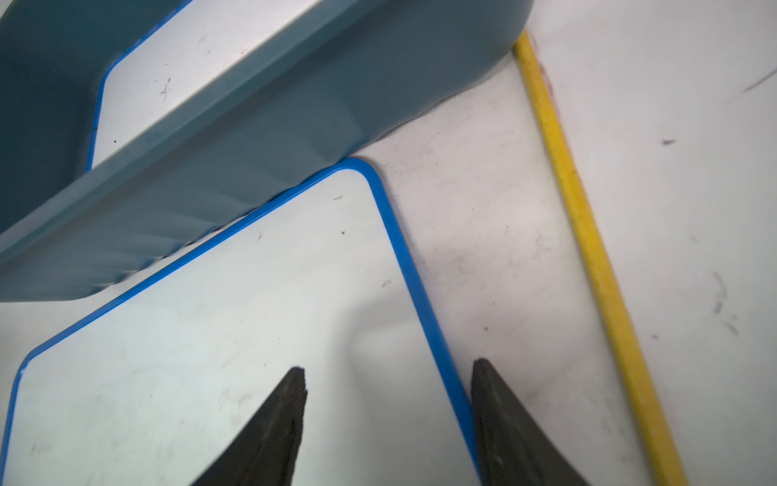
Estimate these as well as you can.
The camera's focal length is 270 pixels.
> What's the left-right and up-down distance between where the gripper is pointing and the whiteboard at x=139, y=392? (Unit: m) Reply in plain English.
That's 0.136 m left and 0.054 m down.
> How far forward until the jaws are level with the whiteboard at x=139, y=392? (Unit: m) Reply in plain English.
The whiteboard at x=139, y=392: 0.036 m.
